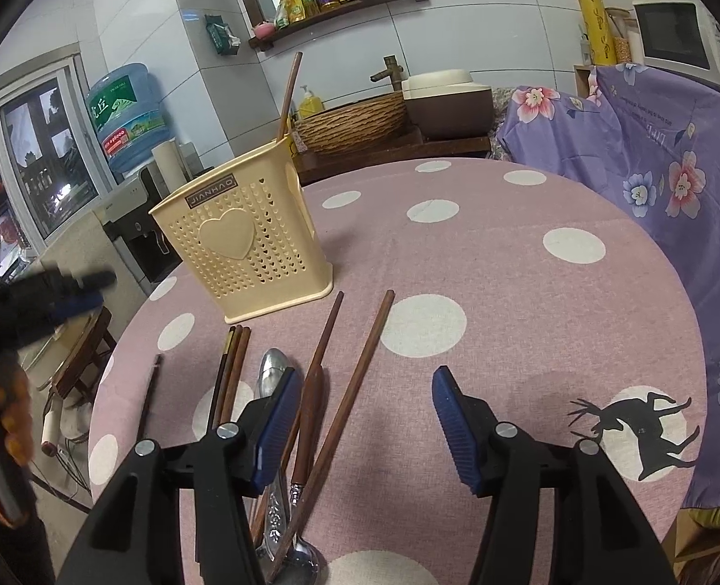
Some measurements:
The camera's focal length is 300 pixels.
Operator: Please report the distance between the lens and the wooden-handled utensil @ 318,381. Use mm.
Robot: About 214 millimetres.
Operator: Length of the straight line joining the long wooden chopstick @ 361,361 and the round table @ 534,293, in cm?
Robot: About 15.6 centimetres.
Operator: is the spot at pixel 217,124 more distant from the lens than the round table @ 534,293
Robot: Yes.
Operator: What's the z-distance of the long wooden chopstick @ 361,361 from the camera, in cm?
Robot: About 21.9 centimetres.
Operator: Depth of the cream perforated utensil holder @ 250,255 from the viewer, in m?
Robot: About 0.270 metres.
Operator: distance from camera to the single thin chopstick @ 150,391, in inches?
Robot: About 10.6 inches.
